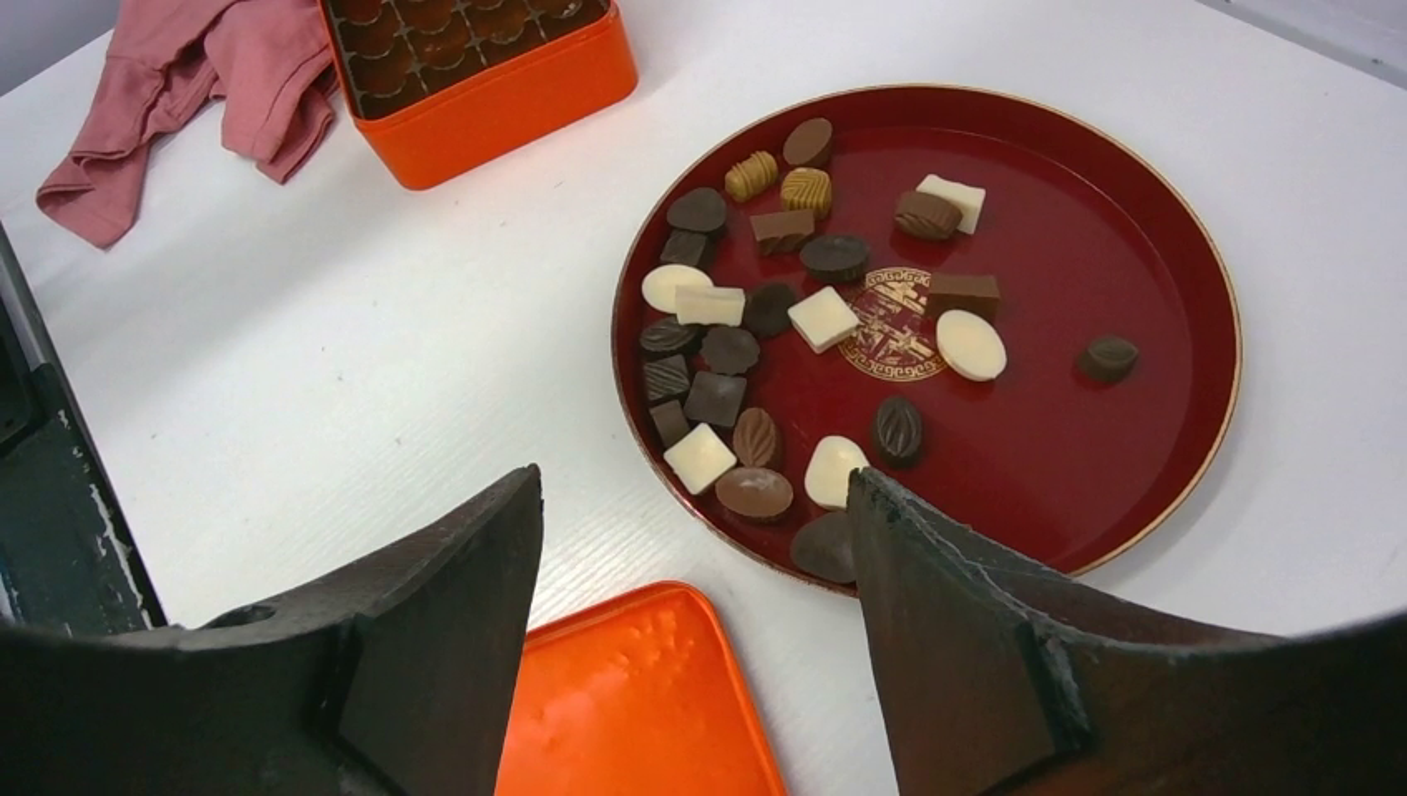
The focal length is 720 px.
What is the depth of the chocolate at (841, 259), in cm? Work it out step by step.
Actual size ≈ 3.5 cm
Edges: (802, 259), (868, 259)
Size in pixels = 868 - 802 = 66 px
Distance = focal length × actual size / size in pixels = 720 × 3.5 / 66 = 38.2 cm
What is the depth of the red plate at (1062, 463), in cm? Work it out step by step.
Actual size ≈ 29.8 cm
Edges: (613, 358), (1234, 309)
Size in pixels = √((1234 - 613)² + (358 - 309)²) = 623 px
Distance = focal length × actual size / size in pixels = 720 × 29.8 / 623 = 34.4 cm
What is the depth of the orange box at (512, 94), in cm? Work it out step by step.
Actual size ≈ 18.2 cm
Edges: (345, 94), (629, 94)
Size in pixels = 629 - 345 = 284 px
Distance = focal length × actual size / size in pixels = 720 × 18.2 / 284 = 46.1 cm
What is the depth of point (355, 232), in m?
0.481
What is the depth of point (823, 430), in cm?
35.9
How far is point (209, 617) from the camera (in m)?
0.377
